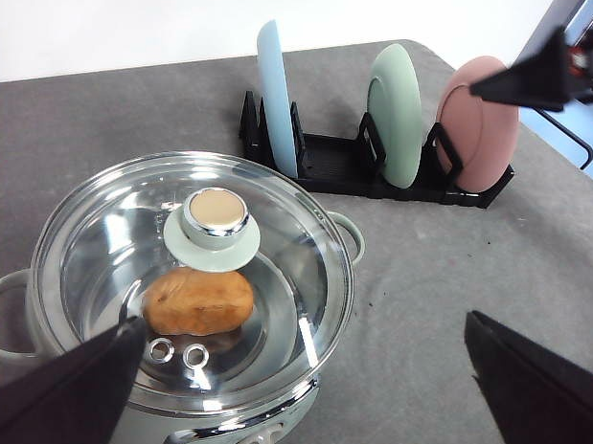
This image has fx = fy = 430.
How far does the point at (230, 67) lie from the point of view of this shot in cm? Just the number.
80.9

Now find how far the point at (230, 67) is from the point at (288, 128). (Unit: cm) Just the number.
35.8

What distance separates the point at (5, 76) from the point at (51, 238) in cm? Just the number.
44.3

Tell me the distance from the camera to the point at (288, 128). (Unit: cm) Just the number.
51.7

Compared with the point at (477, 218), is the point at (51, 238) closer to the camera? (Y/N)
Y

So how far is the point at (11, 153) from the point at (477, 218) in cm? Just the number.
66.4

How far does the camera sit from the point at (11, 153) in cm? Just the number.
55.2

